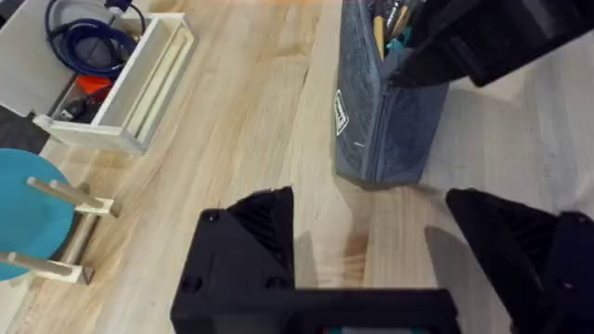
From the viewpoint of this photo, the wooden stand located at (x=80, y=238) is 0.336 metres away.
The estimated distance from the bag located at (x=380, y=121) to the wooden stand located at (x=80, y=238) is 0.308 metres.
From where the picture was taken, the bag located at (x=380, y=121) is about 0.244 metres away.
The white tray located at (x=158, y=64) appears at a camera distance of 0.423 metres.
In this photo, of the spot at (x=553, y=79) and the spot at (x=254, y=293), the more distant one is the spot at (x=553, y=79).
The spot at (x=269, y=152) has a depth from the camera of 0.348 metres.
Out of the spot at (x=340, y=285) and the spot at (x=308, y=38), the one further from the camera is the spot at (x=308, y=38).
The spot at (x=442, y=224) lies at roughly 0.279 metres from the camera.
